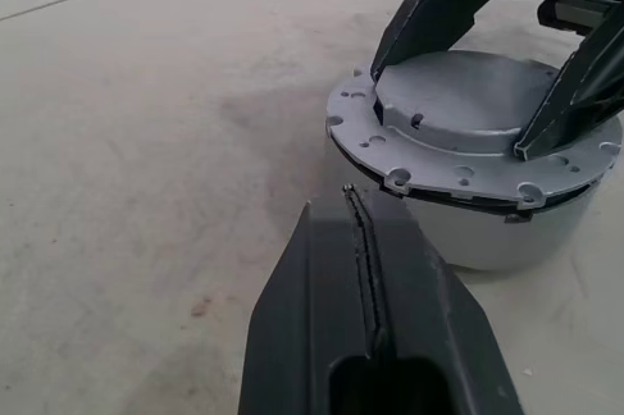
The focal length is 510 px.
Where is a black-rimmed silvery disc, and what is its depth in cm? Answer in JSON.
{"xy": [429, 133], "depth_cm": 15.0}
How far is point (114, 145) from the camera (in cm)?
20.1
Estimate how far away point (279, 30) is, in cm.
29.0
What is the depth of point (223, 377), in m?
0.13
